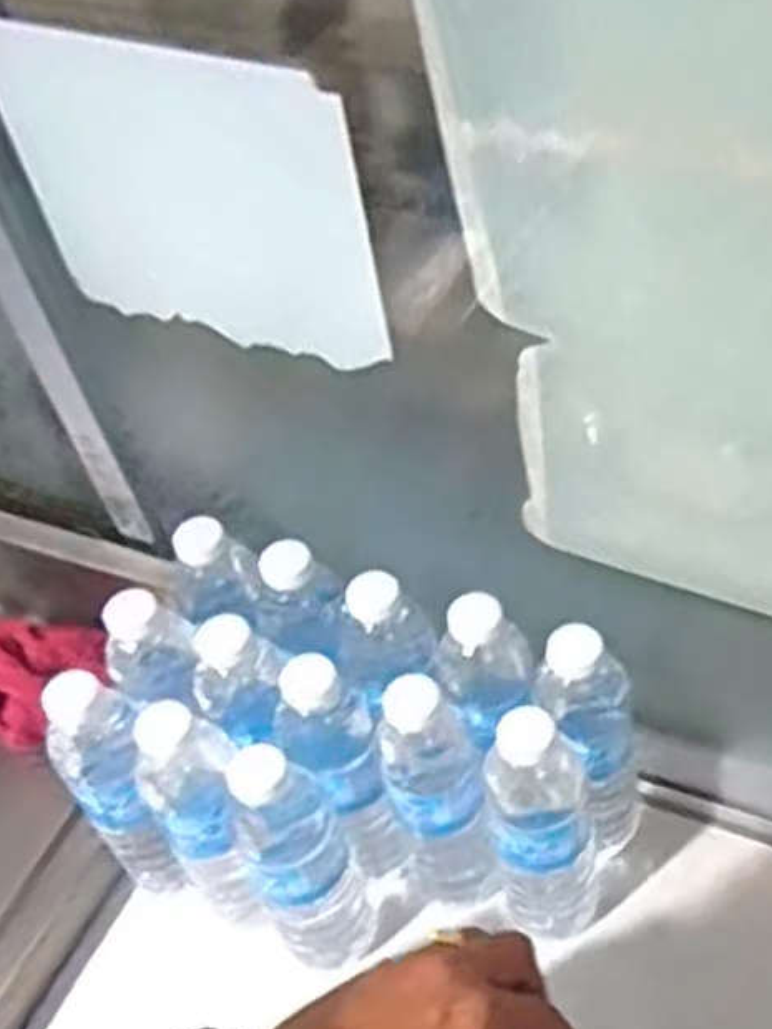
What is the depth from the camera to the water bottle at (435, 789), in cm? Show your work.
Edges: (418, 673), (450, 904)
Real span across the line of sight ≈ 14.1 cm
Span in pixels = √((450 - 418)² + (904 - 673)²) = 233 px
Focal length ≈ 1250 px
Distance from the camera = focal length · real span / span in pixels = 1250 · 14.1 / 233 = 75.6 cm
